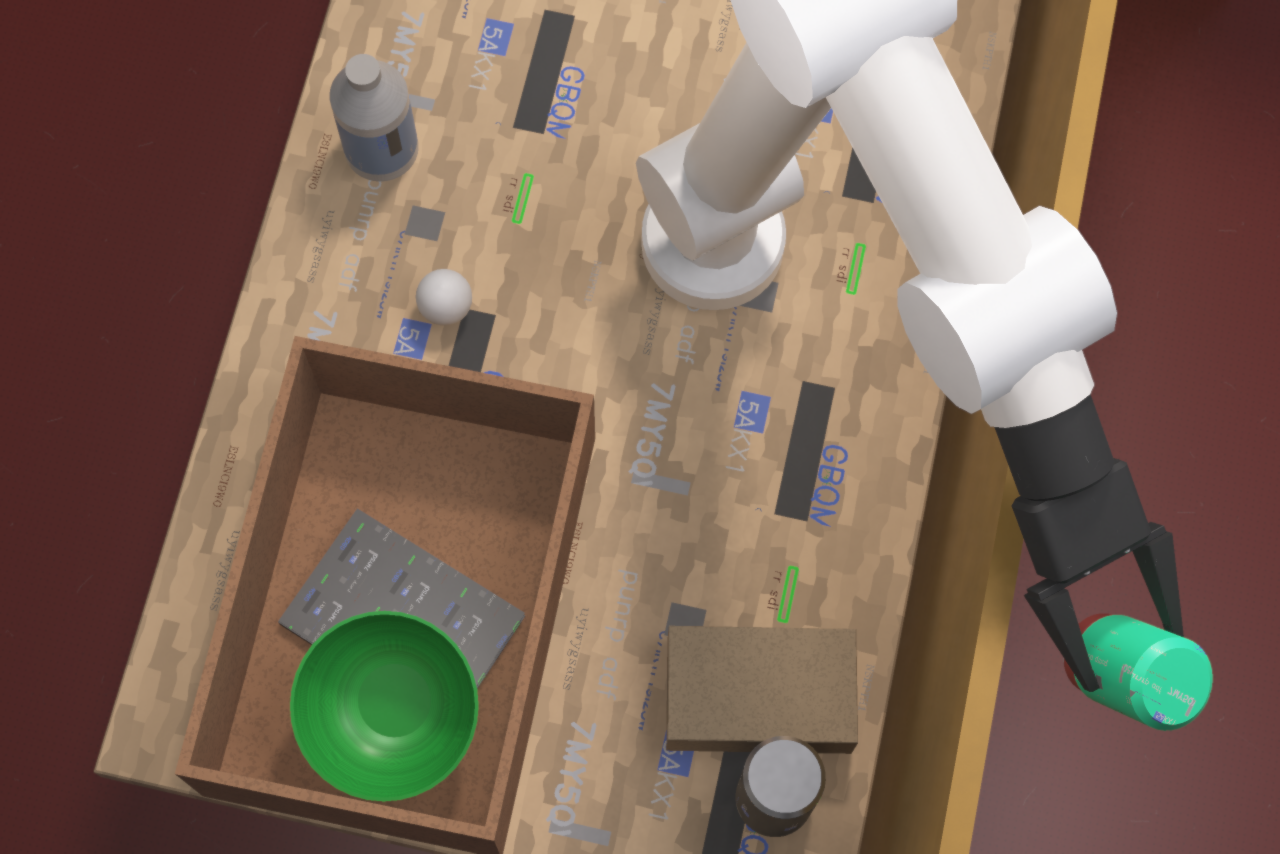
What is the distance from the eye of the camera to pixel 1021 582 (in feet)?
8.243

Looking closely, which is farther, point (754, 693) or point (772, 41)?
point (754, 693)

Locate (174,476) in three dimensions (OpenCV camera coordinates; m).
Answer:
(-0.560, 0.060, 2.543)

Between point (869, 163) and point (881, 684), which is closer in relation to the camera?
point (869, 163)

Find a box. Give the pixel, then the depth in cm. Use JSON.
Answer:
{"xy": [761, 688], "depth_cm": 177.1}

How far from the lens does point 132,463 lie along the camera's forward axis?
2.548 metres

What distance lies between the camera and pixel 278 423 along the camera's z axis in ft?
5.813

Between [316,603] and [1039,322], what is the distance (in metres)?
0.738

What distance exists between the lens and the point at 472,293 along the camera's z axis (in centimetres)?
193.9

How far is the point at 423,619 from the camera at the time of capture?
182.8 cm

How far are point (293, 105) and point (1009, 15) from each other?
1039 millimetres

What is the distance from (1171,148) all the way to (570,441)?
115.3 centimetres

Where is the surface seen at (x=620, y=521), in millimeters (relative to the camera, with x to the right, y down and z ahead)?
(-17, 84, 1872)

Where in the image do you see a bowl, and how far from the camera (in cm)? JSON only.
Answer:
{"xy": [384, 705], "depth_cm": 180.0}

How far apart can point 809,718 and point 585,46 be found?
687 mm

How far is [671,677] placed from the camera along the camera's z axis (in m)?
1.773

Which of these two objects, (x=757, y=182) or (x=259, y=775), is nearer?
(x=757, y=182)

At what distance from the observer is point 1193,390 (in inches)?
102.00

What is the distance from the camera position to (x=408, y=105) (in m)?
1.892
